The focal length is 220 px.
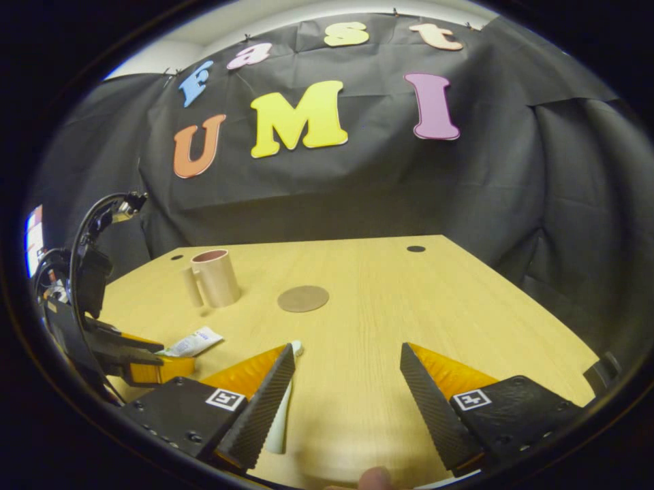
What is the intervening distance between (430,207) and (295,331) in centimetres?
59.2

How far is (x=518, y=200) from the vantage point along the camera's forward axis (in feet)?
1.722

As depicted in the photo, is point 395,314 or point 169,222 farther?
point 169,222

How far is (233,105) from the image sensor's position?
26.32 inches

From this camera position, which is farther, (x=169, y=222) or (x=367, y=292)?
(x=169, y=222)

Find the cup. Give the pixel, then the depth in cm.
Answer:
(216, 278), 35.8 cm

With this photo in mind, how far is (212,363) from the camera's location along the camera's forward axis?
22.2 cm

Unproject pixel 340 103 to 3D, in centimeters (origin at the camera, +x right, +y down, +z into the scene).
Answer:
(2.8, -53.8, 58.2)

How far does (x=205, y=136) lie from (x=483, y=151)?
42.58 inches

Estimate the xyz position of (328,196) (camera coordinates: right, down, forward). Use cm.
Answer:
(0.1, -17.9, 69.3)

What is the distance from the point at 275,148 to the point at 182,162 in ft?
1.664

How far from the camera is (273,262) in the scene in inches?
23.47

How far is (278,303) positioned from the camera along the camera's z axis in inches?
14.71

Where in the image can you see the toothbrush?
(279, 415)

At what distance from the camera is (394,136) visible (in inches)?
22.58

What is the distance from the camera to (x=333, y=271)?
0.496 meters

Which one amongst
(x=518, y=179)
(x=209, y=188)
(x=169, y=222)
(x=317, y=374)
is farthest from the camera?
(x=169, y=222)

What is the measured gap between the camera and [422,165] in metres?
0.594

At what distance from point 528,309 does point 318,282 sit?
1.359 feet
